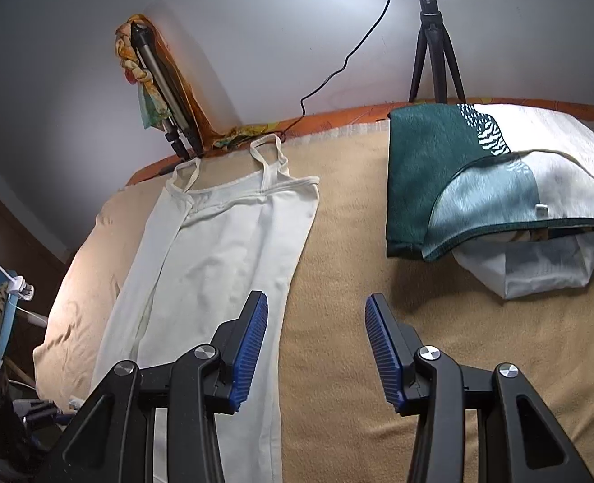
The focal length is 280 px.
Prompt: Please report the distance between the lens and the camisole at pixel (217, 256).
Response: Roughly 32.1 centimetres.

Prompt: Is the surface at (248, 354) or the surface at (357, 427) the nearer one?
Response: Looks like the surface at (248, 354).

